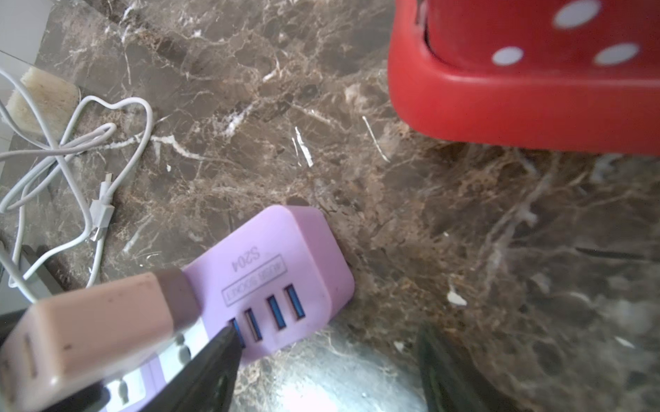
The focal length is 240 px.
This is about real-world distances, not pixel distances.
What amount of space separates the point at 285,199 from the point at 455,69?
0.10 metres

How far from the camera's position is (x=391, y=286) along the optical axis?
0.11m

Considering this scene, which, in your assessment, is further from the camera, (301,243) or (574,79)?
(301,243)

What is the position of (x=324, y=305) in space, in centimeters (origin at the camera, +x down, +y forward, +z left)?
(3.5, 8.8, 0.2)

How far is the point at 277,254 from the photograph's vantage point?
96 millimetres

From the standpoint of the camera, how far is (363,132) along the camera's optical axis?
124 millimetres

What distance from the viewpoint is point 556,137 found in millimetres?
74

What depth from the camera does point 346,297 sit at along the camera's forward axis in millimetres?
103

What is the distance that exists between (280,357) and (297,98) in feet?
0.45

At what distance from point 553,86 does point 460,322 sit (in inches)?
3.24

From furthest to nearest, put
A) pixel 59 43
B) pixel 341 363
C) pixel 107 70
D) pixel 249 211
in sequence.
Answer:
pixel 59 43 → pixel 107 70 → pixel 249 211 → pixel 341 363

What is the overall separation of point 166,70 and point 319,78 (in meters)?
0.15

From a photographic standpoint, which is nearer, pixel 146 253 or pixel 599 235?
pixel 599 235

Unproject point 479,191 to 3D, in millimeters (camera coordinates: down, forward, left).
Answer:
(-6, 100, -64)

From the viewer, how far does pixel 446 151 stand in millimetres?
107

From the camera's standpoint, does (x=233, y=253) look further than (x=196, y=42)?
No

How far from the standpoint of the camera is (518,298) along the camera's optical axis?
9.1 cm

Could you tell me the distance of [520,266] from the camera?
0.09 metres

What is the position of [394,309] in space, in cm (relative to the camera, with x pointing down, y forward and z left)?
(4.4, 10.7, -2.9)

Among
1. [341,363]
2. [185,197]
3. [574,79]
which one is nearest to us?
[574,79]

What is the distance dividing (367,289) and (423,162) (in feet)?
0.20

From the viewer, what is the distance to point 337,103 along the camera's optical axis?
5.20 inches
